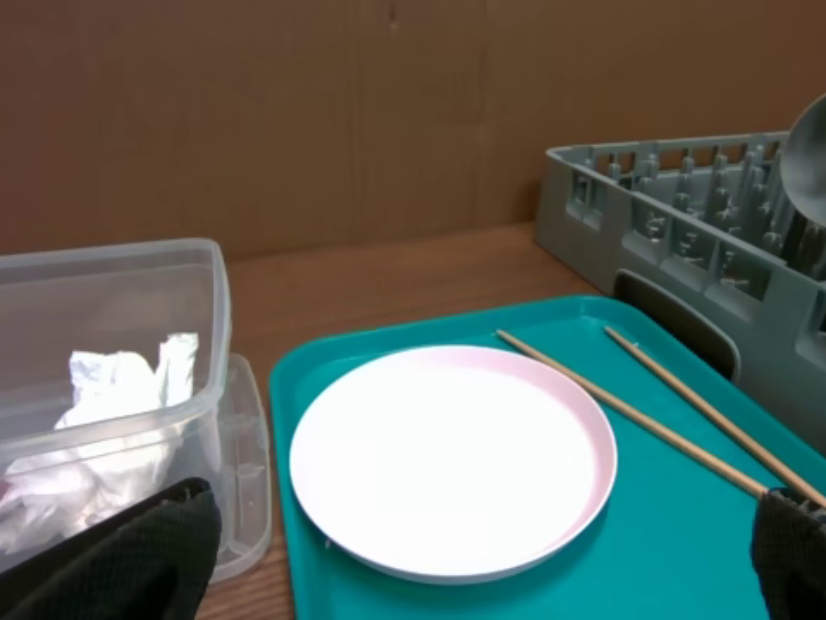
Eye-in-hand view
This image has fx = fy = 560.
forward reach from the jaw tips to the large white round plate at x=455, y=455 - 19.5 cm
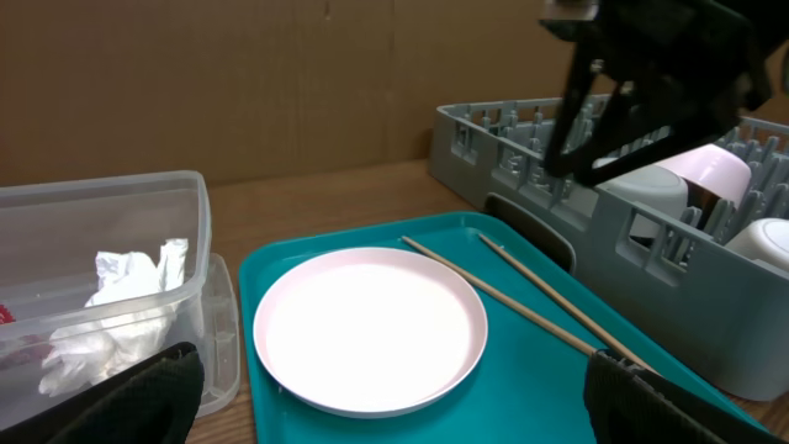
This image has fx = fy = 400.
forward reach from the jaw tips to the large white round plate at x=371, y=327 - 19.3 cm
